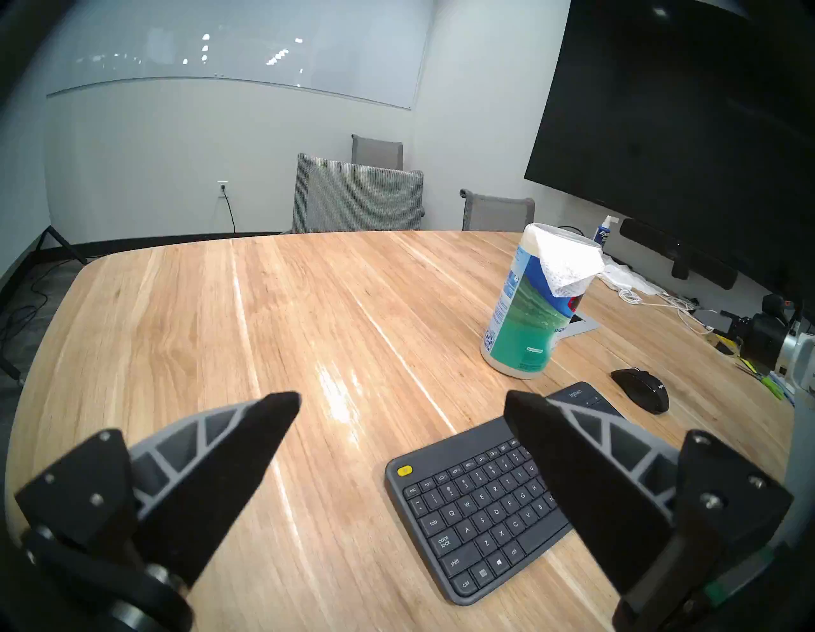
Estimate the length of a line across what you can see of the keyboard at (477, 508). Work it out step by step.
Actual size ≈ 13.6 cm
Endpoints: (440, 441), (514, 574)
Size in the image = √((514 - 440)² + (574 - 441)²) = 152 px
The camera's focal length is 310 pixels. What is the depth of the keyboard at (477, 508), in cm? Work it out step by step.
Depth = focal length · actual size / size in the image = 310 · 13.6 / 152 = 27.7 cm
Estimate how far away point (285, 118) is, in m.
2.071
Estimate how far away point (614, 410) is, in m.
0.418
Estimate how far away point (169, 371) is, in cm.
34.7
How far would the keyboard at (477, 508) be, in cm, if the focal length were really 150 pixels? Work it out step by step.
Depth = focal length · actual size / size in the image = 150 · 13.6 / 152 = 13.4 cm
